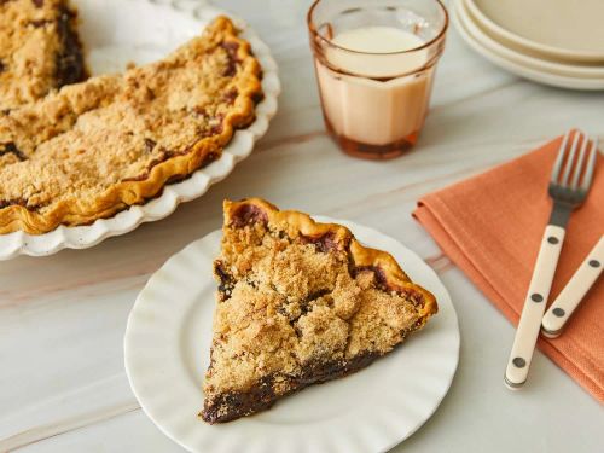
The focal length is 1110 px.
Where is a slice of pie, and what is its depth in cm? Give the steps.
Location: (300, 307)
Edges: (210, 355), (391, 259)
Span in the image = sqrt((391 - 210)^2 + (355 - 259)^2) = 205 px
Real span: about 11.4 cm
Depth = focal length * real span / span in the image = 1110 * 11.4 / 205 = 61.7 cm
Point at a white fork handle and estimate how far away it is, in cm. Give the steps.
Location: (534, 307)
Edges: (511, 388), (556, 226)
Span in the image = sqrt((556 - 511)^2 + (388 - 226)^2) = 168 px
Real span: about 9.6 cm
Depth = focal length * real span / span in the image = 1110 * 9.6 / 168 = 63.4 cm
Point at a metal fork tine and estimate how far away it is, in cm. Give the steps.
Location: (570, 158)
Edges: (563, 185), (579, 131)
Span in the image = sqrt((579 - 563)^2 + (185 - 131)^2) = 56 px
Real span: about 3.7 cm
Depth = focal length * real span / span in the image = 1110 * 3.7 / 56 = 73.3 cm
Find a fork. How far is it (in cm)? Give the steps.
Location: (552, 247)
Edges: (511, 387), (581, 133)
Span in the image = sqrt((581 - 511)^2 + (387 - 133)^2) = 263 px
Real span: about 15.9 cm
Depth = focal length * real span / span in the image = 1110 * 15.9 / 263 = 67.1 cm
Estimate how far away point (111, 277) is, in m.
0.69
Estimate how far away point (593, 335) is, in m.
0.63
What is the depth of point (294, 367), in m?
0.60
